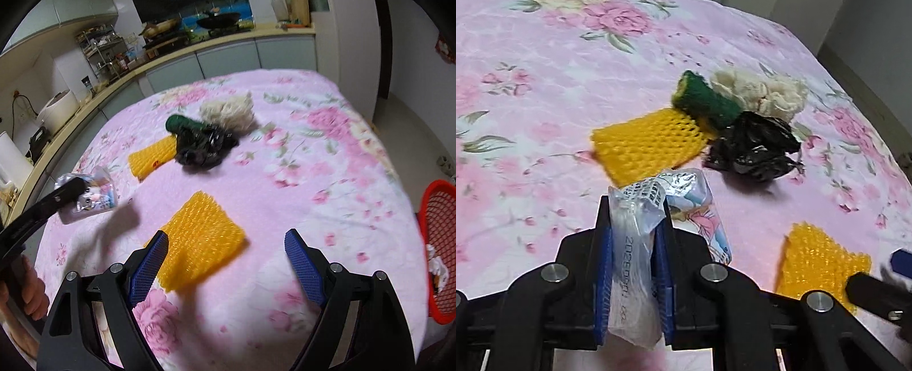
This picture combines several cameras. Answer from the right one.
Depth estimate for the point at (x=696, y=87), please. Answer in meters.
Somewhere near 0.242 meters.
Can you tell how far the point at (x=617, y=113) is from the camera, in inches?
Maybe 10.1 inches.
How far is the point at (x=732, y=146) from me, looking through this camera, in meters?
The point at (x=732, y=146) sits about 0.237 meters away.
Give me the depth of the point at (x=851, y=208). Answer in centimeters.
Somewhere near 27.7 centimeters.
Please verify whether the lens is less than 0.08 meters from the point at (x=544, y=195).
no
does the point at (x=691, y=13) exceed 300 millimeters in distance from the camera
yes
